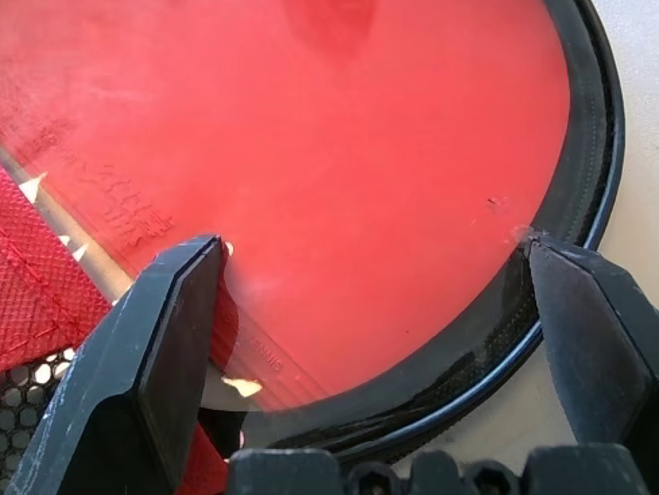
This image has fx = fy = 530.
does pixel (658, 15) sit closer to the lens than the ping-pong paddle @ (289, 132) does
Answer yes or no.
No.
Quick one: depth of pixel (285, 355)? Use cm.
Around 11.3 cm.
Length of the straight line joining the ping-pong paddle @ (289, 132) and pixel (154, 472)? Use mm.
Straight line: 80 mm.
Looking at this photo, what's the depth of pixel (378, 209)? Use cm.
Estimated at 12.3 cm.
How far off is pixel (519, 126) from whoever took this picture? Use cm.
13.2 cm, roughly.
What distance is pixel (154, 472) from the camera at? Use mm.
Approximately 80 mm.
